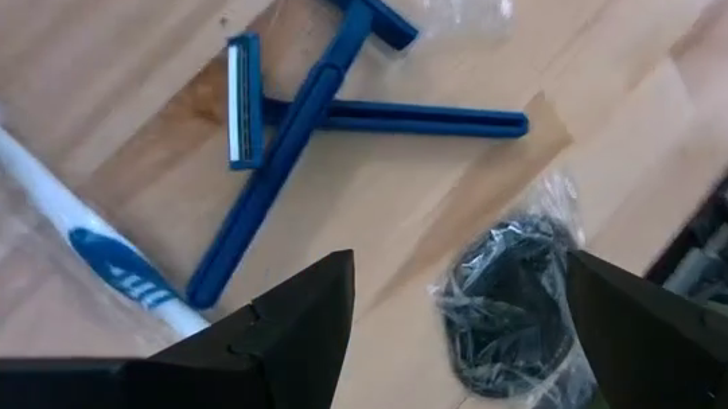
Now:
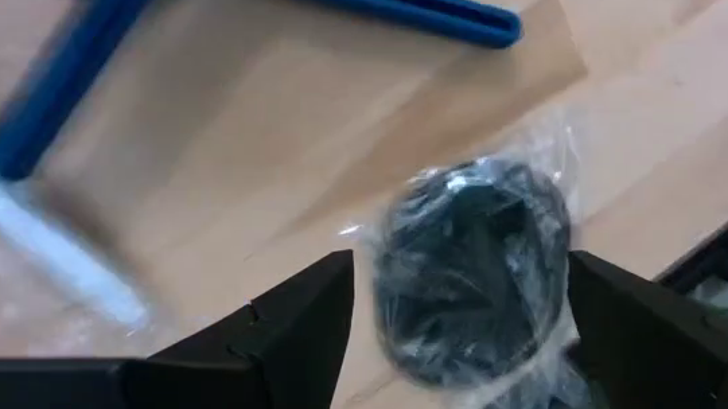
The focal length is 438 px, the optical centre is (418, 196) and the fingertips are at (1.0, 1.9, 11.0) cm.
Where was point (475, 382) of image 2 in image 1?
[531, 385]
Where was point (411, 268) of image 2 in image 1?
[475, 308]
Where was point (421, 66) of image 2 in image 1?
[464, 159]
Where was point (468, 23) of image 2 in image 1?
[494, 127]
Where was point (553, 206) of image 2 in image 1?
[565, 239]
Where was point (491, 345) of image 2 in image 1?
[539, 352]
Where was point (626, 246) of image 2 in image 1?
[617, 256]
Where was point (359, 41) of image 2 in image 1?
[420, 151]
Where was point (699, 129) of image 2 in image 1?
[652, 161]
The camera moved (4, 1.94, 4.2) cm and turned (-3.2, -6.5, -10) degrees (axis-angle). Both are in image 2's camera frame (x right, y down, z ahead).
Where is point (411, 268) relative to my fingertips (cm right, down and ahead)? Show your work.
In image 1: (475, 308)
Lens distortion: small
Corrected for the turn = (475, 308) rotated by (3.2, 6.5, 10) degrees = (507, 297)
Shift in x = 507 - 411 = 96 px
Pixels from centre = 507 - 418 = 89 px
Depth = (focal length * move right - pixels from centre * move ahead) / shift = (438 * 4 - 89 * 4.2) / 96 = (1752 - 373.8) / 96 = 1378.2 / 96 = 14.4 cm
Right of the camera = (x - centre x) * depth / focal length = (411 - 418) * 14.4 / 438 = -0.2 cm
Down from the camera = (y - centre y) * depth / focal length = (268 - 196) * 14.4 / 438 = 2.4 cm
From the fingertips = (right, down, depth) - fingertips = (-0.2, 2.4, 14.4) - (1.0, 1.9, 11.0) = (-1.2, 0.5, 3.4) cm
Between the fingers? no
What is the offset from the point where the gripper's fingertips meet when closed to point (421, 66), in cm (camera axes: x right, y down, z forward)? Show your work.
In image 1: (464, 159)
Lens distortion: small
Corrected for the turn = (464, 159) rotated by (3.2, 6.5, 10) degrees = (523, 147)
Shift in x = 523 - 421 = 102 px
Pixels from centre = 523 - 418 = 105 px
Depth = (focal length * move right - pixels from centre * move ahead) / shift = (438 * 4 - 105 * 4.2) / 102 = (1752 - 441) / 102 = 1311 / 102 = 12.9 cm
Right of the camera = (x - centre x) * depth / focal length = (421 - 418) * 12.9 / 438 = 0.1 cm
Down from the camera = (y - centre y) * depth / focal length = (66 - 196) * 12.9 / 438 = -3.8 cm
From the fingertips = (right, down, depth) - fingertips = (0.1, -3.8, 12.9) - (1.0, 1.9, 11.0) = (-0.9, -5.7, 1.9) cm
Between the fingers? no
